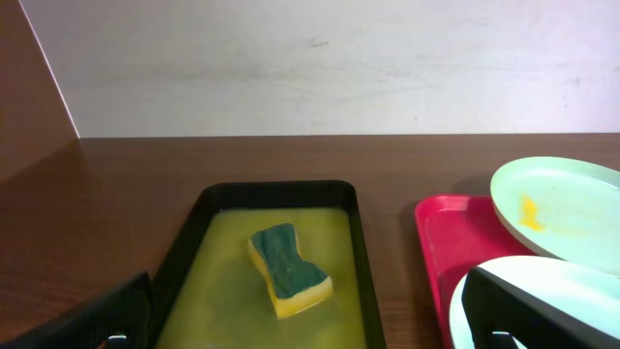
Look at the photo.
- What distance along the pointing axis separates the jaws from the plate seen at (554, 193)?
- 27.1 cm
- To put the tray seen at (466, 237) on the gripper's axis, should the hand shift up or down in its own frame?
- down
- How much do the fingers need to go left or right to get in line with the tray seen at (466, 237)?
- 17.5 cm to the right
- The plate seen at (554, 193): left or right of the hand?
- right
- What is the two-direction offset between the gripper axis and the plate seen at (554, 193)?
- 30.6 cm to the right and 12.0 cm down
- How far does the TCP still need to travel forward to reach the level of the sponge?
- 13.0 cm
